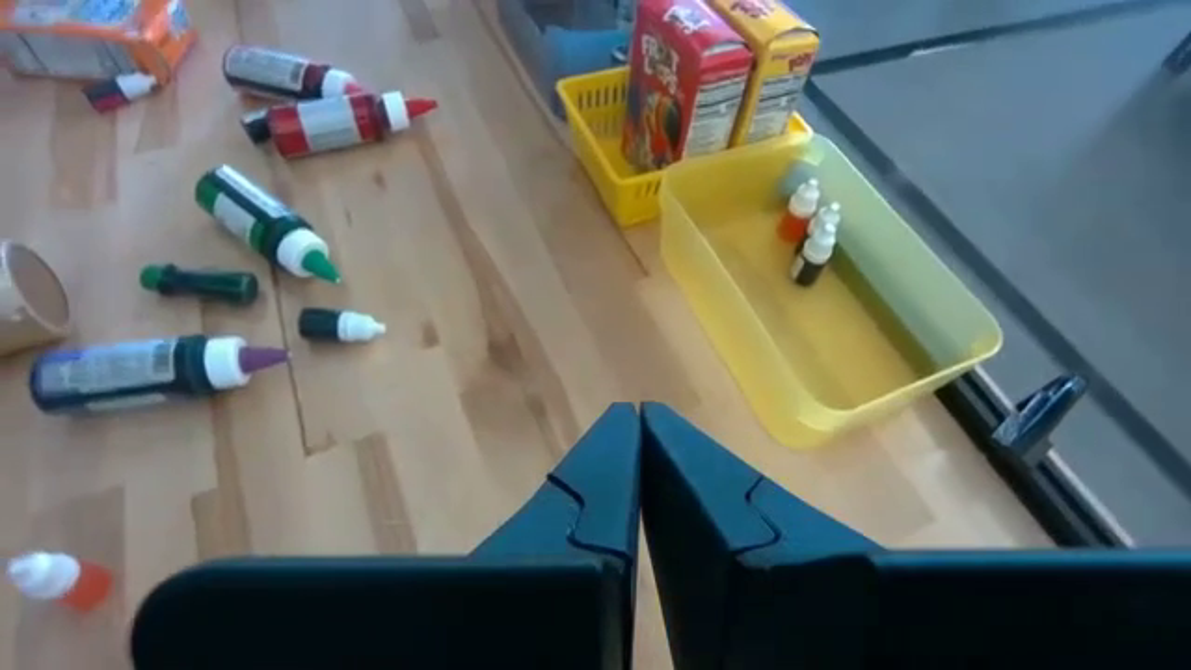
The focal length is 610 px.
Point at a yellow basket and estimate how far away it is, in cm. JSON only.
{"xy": [592, 93], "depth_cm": 43.8}
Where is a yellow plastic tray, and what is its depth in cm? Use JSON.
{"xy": [842, 347], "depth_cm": 38.3}
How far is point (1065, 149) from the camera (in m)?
1.863
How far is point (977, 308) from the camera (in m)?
0.330
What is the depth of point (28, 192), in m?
0.412
